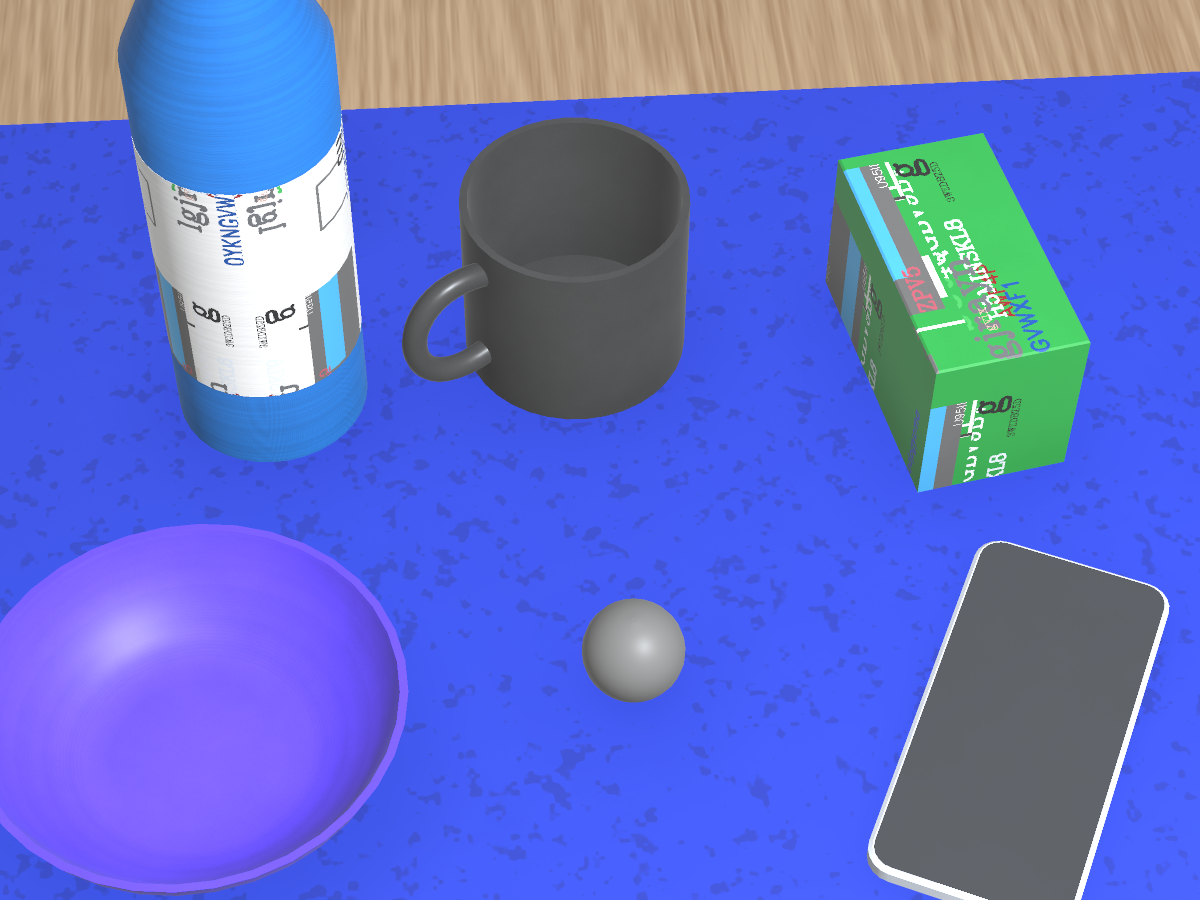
I want to know how far the bowl seen at (194, 708) is from the camera. Use millimeters. 971 mm
Depth check: which is nearer the camera, the phone seen at (1020, 731) or the spot at (804, 138)? The phone seen at (1020, 731)
From the camera, how far is the mug seen at (566, 228)? Use millimeters. 1104 mm
The spot at (582, 648): more than 600 mm from the lens or not? True or false? True
How far is the bowl seen at (194, 708) away from the mug seen at (566, 228)? Use millimeters. 267 mm
What depth would a depth sensor at the camera report for the spot at (766, 591)? Use millimeters. 1011 mm
Guess how far the ball seen at (633, 650) is from the lens. Use millimeters. 951 mm
Determine the distance from the spot at (1076, 778) to the phone seen at (1020, 731). Use millimeters. 27 mm
